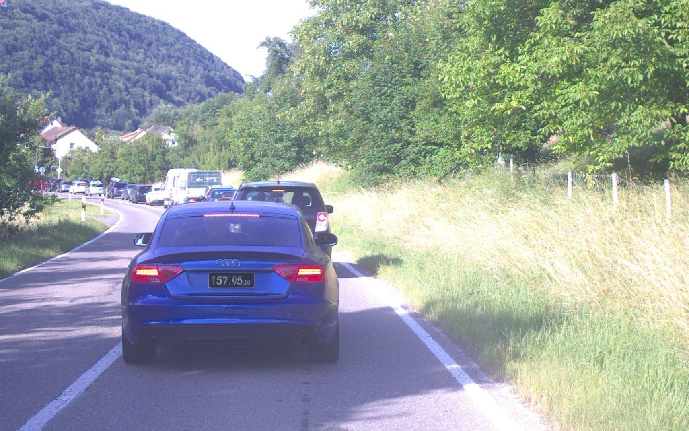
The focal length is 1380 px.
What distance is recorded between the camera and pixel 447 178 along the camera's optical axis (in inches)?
1802

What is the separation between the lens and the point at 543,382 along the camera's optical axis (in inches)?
403

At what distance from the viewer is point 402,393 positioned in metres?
10.3

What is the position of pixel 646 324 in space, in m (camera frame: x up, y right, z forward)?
(-1.07, 3.00, 13.68)

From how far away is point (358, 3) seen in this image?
201 feet

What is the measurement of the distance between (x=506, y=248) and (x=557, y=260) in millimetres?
3022

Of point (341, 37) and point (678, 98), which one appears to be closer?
point (678, 98)

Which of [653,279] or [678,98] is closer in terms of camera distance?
[653,279]

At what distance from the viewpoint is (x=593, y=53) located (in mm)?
26309

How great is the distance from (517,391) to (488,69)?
20.5 m

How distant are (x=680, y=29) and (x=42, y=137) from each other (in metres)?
17.7

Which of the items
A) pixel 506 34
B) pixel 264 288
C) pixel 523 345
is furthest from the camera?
pixel 506 34

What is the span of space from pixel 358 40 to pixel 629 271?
44.0m

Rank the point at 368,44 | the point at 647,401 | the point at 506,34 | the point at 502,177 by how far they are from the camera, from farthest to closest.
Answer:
the point at 368,44 > the point at 502,177 > the point at 506,34 > the point at 647,401

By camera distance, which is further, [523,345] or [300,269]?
[523,345]

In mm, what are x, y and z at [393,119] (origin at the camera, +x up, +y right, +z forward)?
(3763, 1931, 54199)

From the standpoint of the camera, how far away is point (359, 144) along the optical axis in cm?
6388

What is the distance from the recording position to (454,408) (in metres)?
9.56

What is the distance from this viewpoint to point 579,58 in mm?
26124

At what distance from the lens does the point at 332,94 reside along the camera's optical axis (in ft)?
210

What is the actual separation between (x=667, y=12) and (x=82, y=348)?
17525 millimetres

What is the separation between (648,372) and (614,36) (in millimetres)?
17813

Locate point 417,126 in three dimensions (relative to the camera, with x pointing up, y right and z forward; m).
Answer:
(3.38, 2.81, 52.73)
